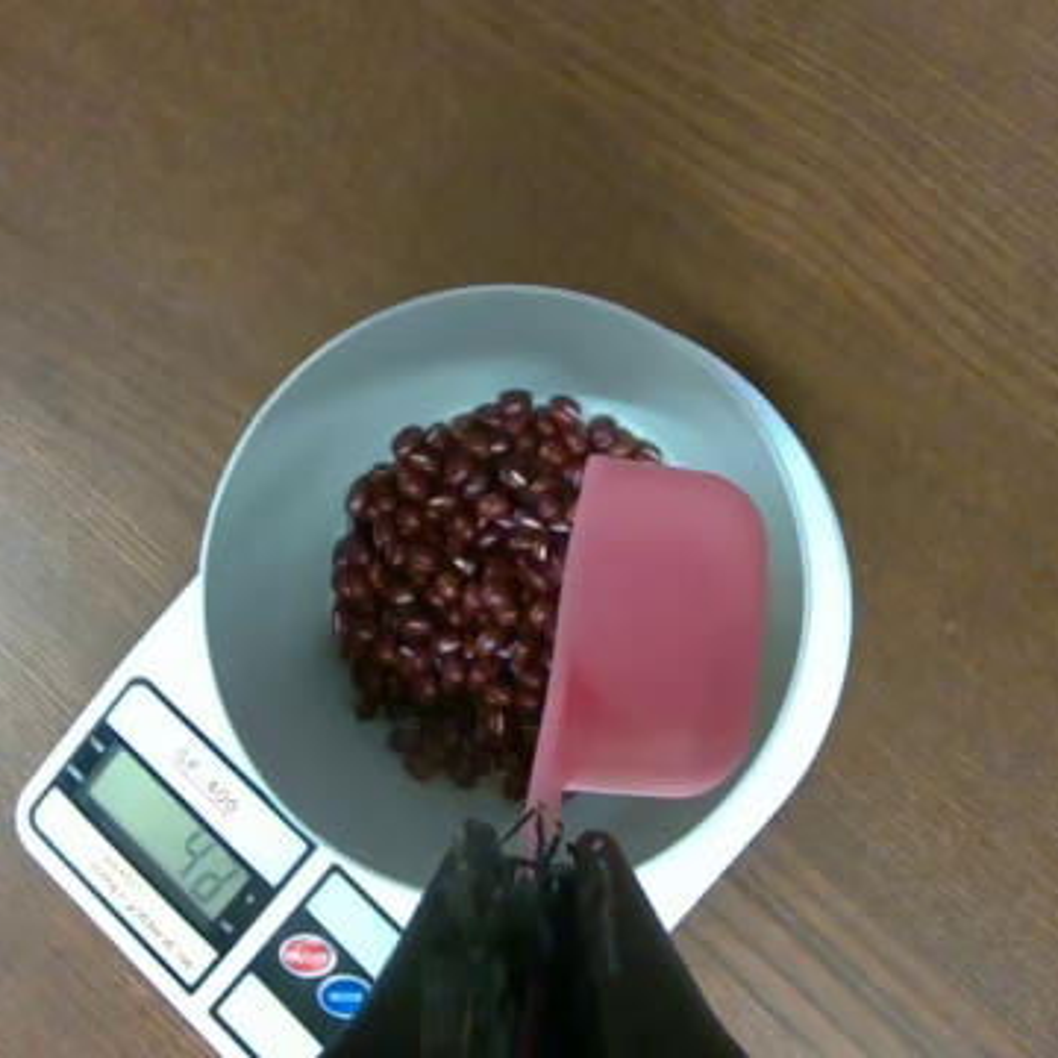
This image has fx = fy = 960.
[INFO] the scoop measured width: 24 mm
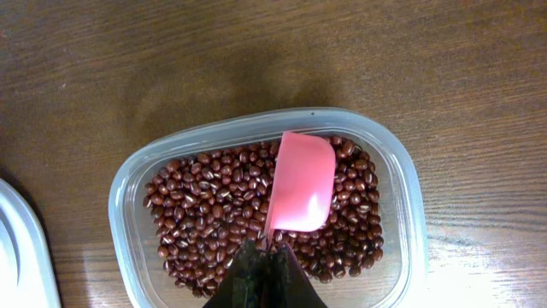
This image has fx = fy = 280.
[INFO] the pink scoop measured width: 24 mm
